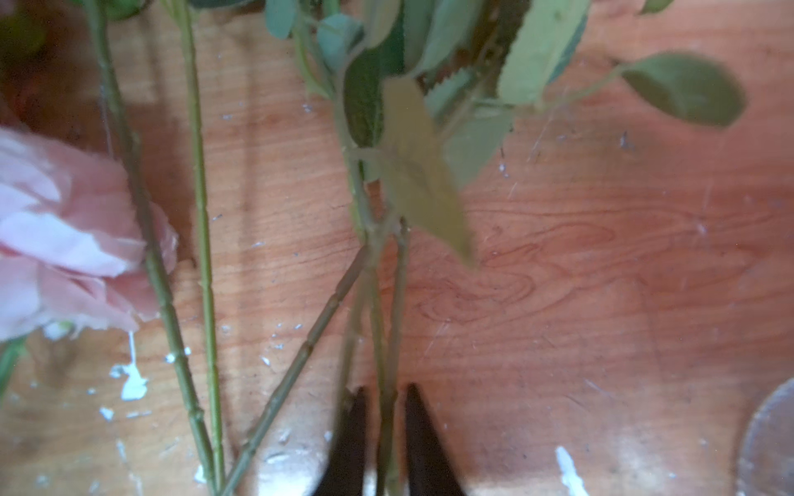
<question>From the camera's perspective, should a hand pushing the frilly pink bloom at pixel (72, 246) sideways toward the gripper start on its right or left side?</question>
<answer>Left.</answer>
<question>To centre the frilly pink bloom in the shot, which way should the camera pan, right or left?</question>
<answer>Left.</answer>
